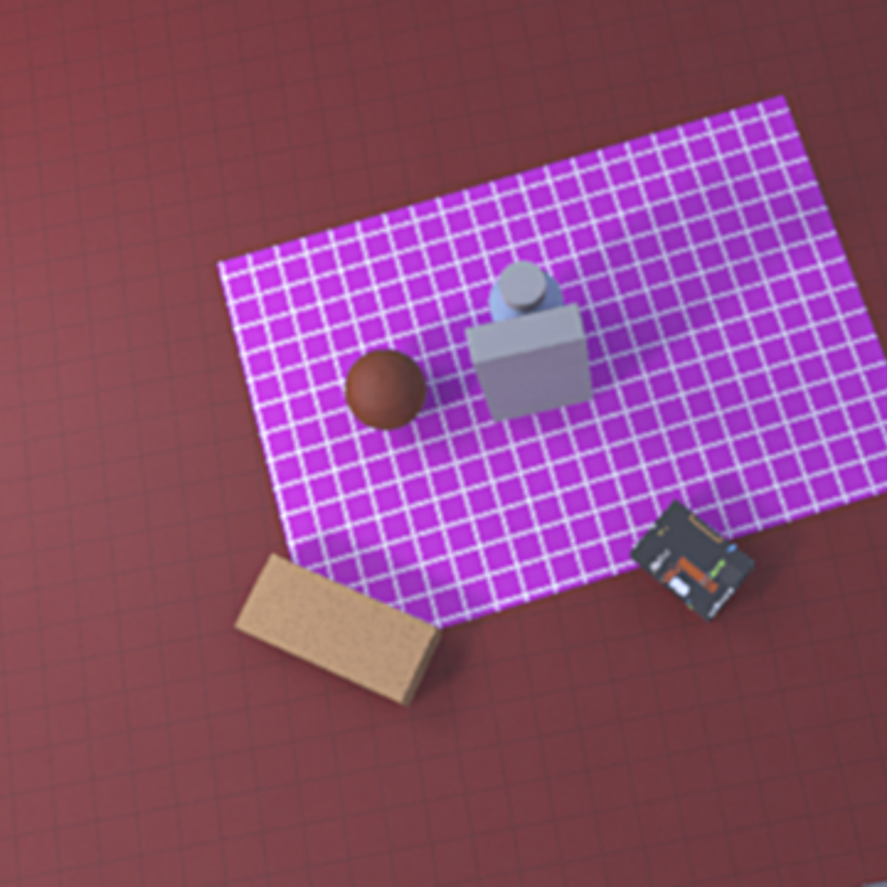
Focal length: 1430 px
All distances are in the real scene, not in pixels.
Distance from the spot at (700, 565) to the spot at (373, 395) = 0.245 m
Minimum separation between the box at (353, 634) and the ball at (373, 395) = 0.105 m
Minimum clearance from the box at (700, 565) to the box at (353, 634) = 0.136 m
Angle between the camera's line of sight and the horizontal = 72 deg
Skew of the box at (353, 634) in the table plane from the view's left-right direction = 25 deg
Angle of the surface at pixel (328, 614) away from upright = 90 deg
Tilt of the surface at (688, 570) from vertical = 90 deg
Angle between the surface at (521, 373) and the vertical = 0 deg
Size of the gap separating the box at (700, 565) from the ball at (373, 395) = 0.173 m
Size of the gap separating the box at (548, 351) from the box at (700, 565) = 0.095 m
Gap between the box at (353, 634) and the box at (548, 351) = 0.147 m
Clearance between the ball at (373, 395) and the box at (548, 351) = 0.039 m
